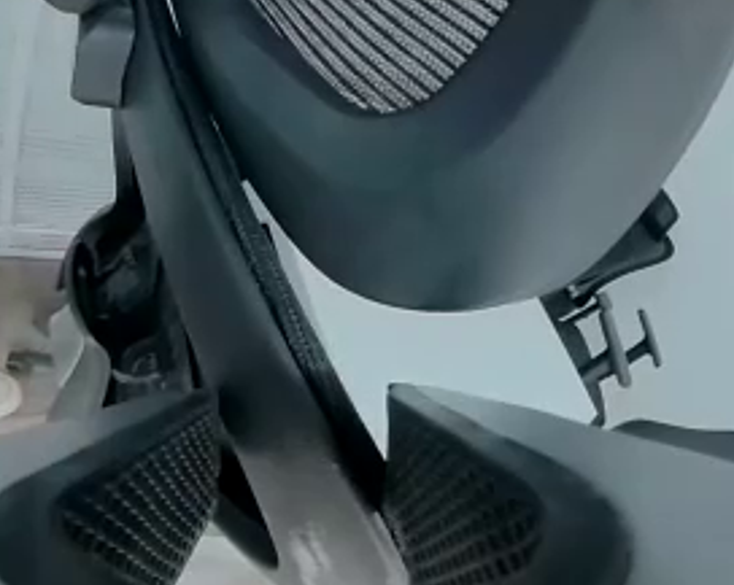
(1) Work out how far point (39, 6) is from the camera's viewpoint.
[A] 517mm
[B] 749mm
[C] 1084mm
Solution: [A]
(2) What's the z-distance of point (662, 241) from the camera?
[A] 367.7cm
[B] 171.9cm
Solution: [B]
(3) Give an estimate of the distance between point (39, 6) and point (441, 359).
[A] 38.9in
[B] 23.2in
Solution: [A]
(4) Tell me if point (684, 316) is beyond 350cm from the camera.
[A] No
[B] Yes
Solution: [A]
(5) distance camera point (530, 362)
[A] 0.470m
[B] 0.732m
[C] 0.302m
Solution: [B]
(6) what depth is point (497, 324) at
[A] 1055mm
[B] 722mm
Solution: [B]
